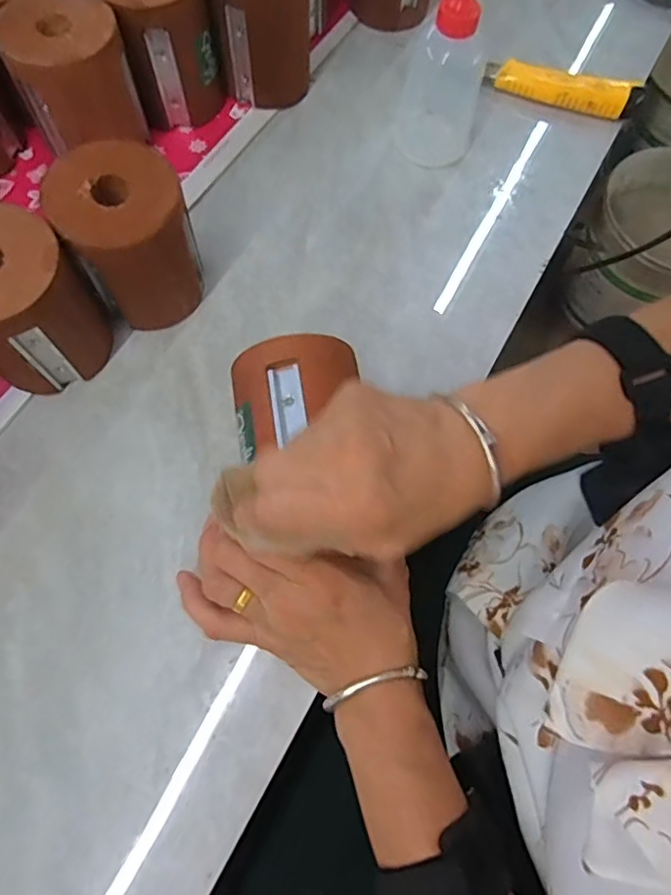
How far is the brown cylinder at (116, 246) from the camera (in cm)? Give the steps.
Edges: (75, 149), (194, 311)
True span ≈ 13.2 cm
Apparent span = sqrt((194 - 75)^2 + (311 - 149)^2) = 201 px
Focal length ≈ 580 px
Distance from the camera = focal length * true span / apparent span = 580 * 13.2 / 201 = 38.1 cm
